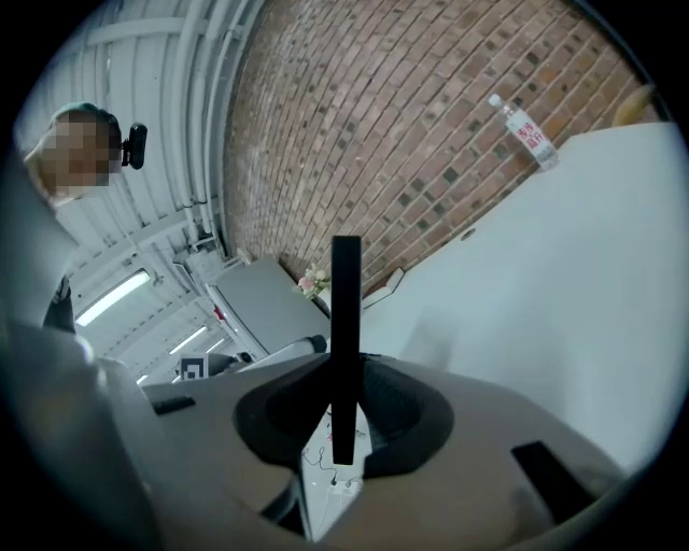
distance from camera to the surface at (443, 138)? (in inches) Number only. 15.1
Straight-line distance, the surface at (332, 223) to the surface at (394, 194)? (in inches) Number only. 14.4
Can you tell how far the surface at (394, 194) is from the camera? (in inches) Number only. 22.9
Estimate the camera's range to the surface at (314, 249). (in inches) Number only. 40.2
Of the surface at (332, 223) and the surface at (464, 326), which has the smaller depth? surface at (464, 326)
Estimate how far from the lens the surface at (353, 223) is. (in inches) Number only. 29.9
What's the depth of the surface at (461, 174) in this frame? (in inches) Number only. 16.2
